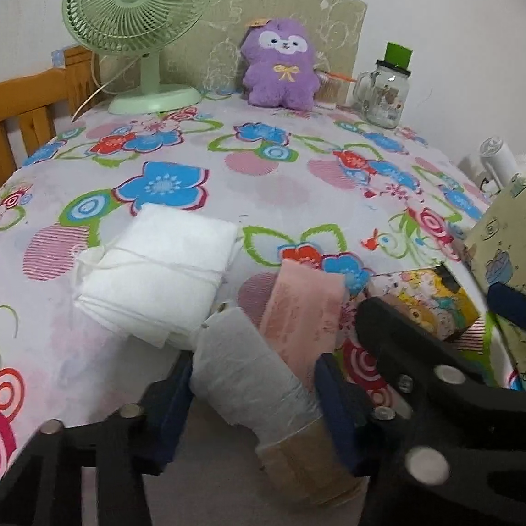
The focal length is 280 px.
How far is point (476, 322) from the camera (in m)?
0.16
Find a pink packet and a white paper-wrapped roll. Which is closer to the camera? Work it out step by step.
Pink packet: at (304, 315), depth: about 14.1 cm
White paper-wrapped roll: at (251, 373), depth: about 10.5 cm
Comparison: 10.5 < 14.1
Answer: white paper-wrapped roll
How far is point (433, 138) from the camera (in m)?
0.59
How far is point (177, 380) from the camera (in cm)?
9.2
